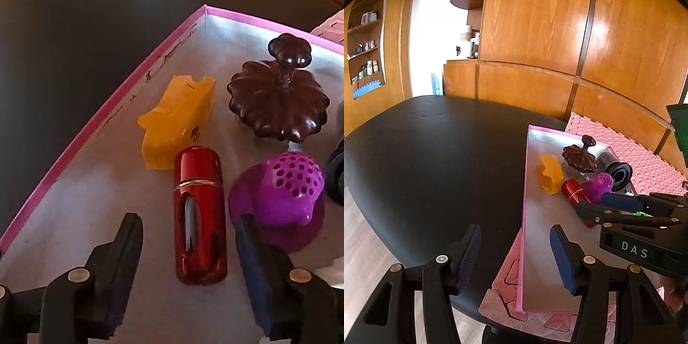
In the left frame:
(1) closer to camera: the pink-rimmed tray located at (64, 164) or the red cylinder located at (198, 215)?
Solution: The red cylinder, by the look of it.
(2) Would you say the red cylinder located at (198, 215) is wider than 1 centimeter?
Solution: yes
(3) I'd like to know the distance between the pink-rimmed tray located at (64, 164) and the red cylinder located at (198, 215). Measure in centimetres.
Solution: Just about 8.0 centimeters.
